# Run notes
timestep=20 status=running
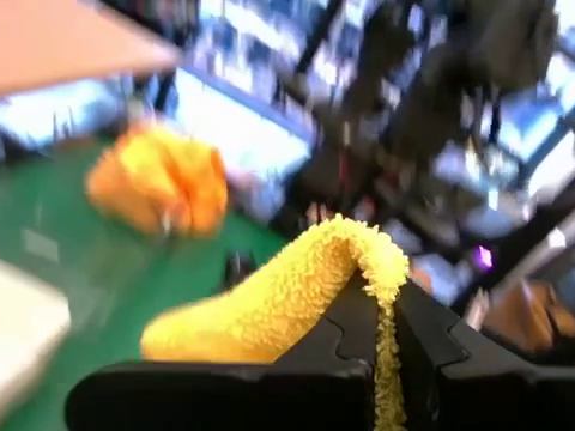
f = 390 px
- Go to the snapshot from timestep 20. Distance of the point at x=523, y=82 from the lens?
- 27.3 centimetres
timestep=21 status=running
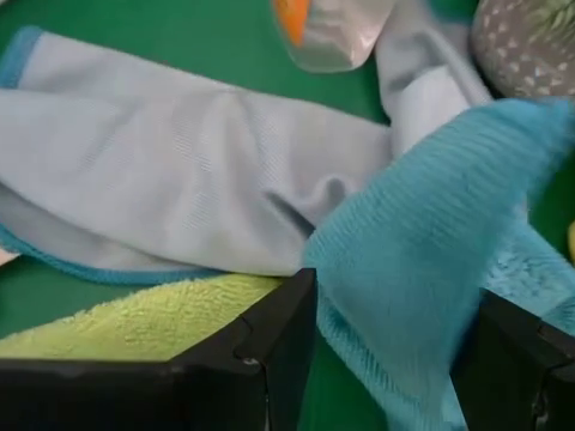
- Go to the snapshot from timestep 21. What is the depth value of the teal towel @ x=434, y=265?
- 8.6 centimetres
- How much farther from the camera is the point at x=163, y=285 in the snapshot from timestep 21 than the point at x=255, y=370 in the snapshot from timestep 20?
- 11.2 centimetres
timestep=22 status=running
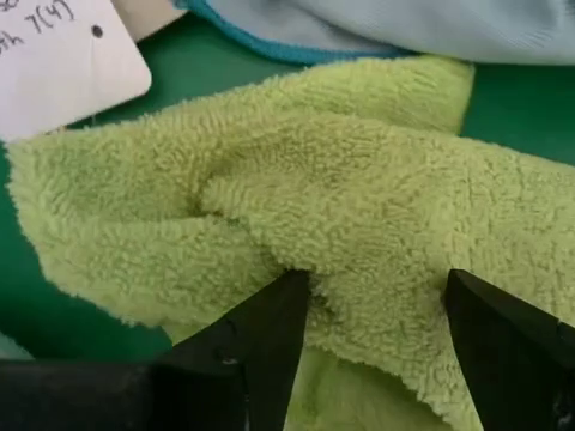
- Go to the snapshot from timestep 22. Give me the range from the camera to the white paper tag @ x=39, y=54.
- 10.9 centimetres
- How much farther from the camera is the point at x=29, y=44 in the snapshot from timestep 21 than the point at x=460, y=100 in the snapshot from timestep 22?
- 4.7 centimetres
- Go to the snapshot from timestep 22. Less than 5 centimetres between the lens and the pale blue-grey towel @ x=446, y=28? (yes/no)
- no
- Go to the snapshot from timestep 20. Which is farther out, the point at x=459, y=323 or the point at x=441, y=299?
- the point at x=441, y=299
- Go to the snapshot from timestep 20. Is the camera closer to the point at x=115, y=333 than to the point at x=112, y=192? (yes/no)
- yes
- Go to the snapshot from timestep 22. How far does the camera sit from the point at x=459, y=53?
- 11.5 centimetres
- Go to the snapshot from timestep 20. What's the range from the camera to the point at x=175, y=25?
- 178.7 centimetres
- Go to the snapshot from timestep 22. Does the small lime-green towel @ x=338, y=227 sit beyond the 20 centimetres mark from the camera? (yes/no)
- no
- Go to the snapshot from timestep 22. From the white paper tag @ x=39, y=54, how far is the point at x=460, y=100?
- 12.3 centimetres
